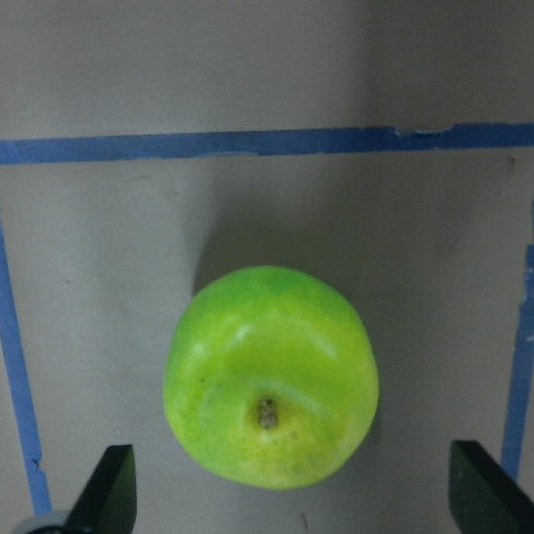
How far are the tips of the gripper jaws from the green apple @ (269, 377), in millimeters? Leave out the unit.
26
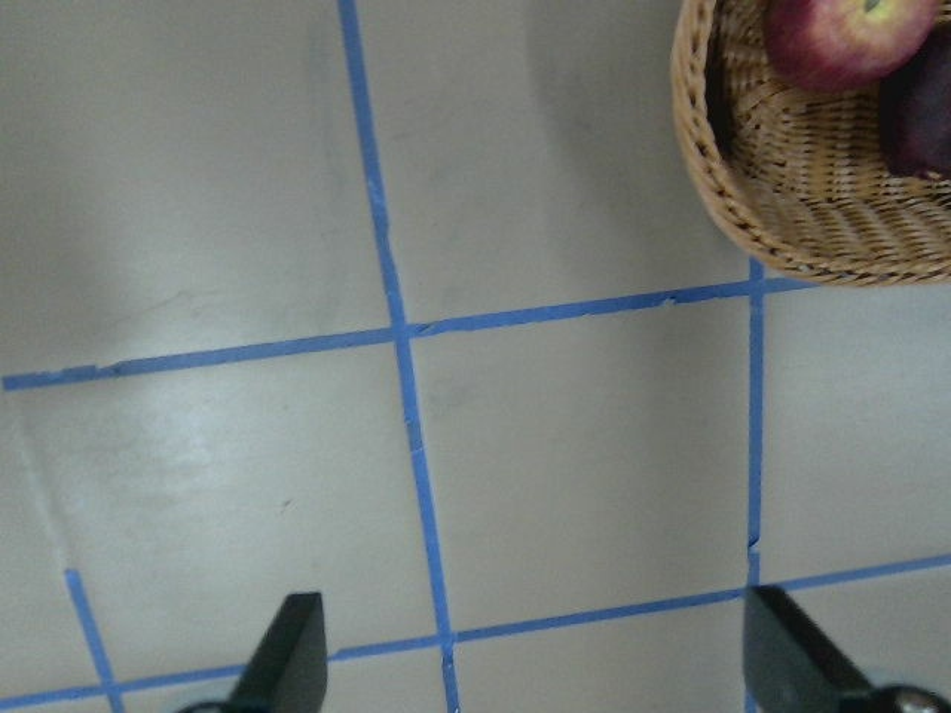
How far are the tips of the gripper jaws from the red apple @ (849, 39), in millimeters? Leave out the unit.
336
